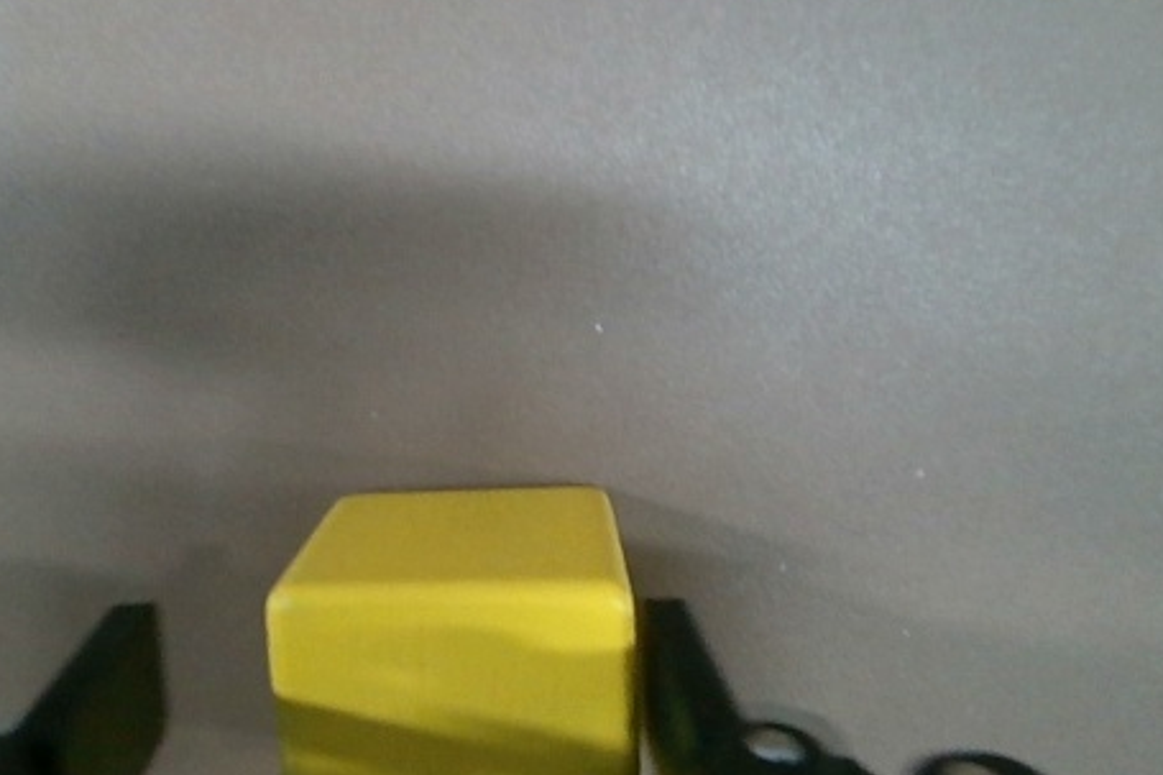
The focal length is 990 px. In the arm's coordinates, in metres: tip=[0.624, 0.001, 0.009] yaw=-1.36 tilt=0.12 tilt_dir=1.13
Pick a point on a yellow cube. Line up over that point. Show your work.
Yellow cube: at (451, 633)
Going straight down, the gripper lands at: (401, 653)
Error right in the picture ≈ 0.012 m
Error up in the picture ≈ 0.016 m
Picture right, in the arm's axes = (cos(yaw), sin(yaw)) = (cos(-1.36), sin(-1.36)) = (0.209, -0.978)
Picture up, in the arm's axes = (-sin(yaw), cos(yaw)) = (0.978, 0.209)
Move = error right · picture right + error up · picture up = 0.012 · (0.209, -0.978) + 0.016 · (0.978, 0.209) = (0.018, -0.008) m
Goal = tip + move = (0.624, 0.001) + (0.018, -0.008) = (0.642, -0.007) m
Distance to move = √(0.018² + (-0.008)²) = 0.01970 m
Already lined up (within 0.02 m)? 0.01970 < 0.02, so yes
